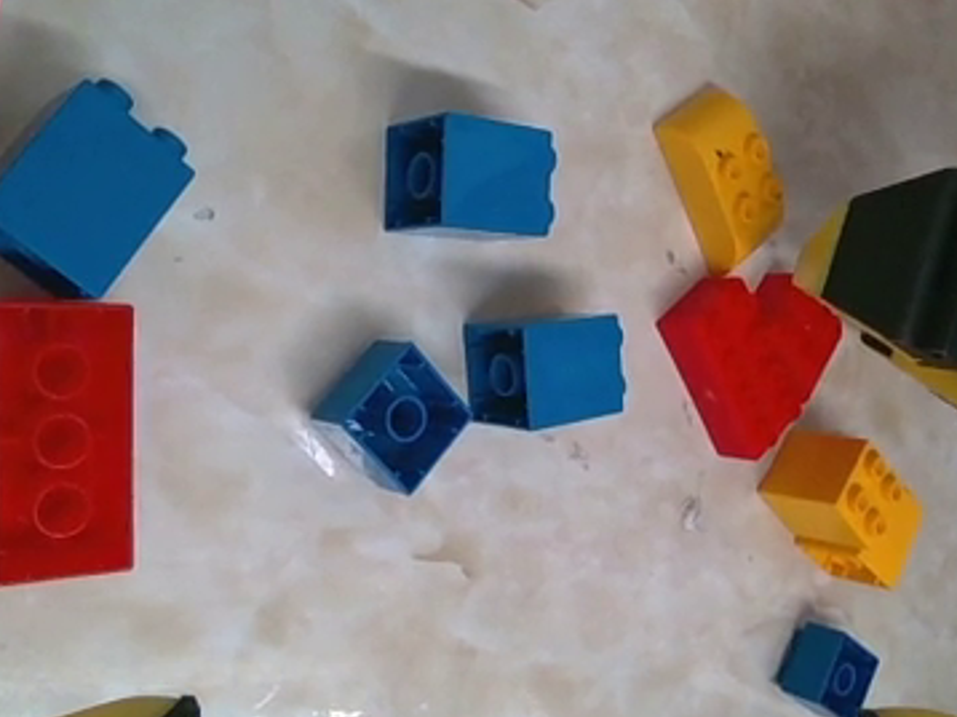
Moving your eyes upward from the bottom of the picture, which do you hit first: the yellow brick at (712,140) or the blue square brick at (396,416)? the blue square brick
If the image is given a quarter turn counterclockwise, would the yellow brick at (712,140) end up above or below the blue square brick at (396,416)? above
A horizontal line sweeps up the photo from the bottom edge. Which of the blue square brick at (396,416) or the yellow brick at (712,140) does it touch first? the blue square brick
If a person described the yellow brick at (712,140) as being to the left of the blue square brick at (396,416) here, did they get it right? no
